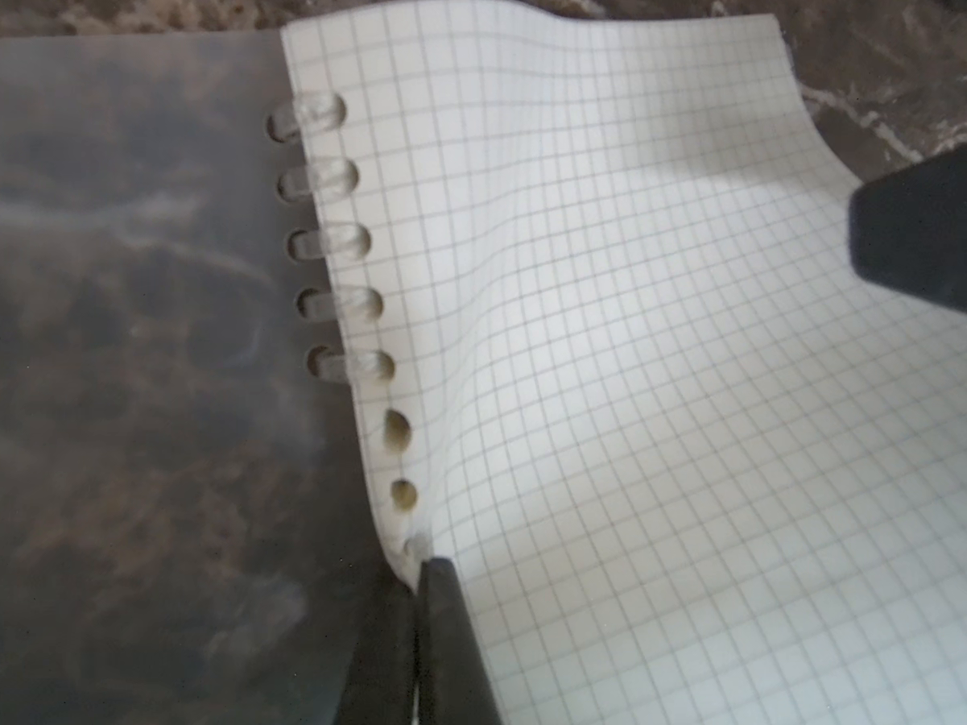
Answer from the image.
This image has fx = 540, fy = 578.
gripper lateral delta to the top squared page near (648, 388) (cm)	4.9 to the right
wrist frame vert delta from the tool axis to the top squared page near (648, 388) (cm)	1.9 up
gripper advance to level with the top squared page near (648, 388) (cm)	2.9
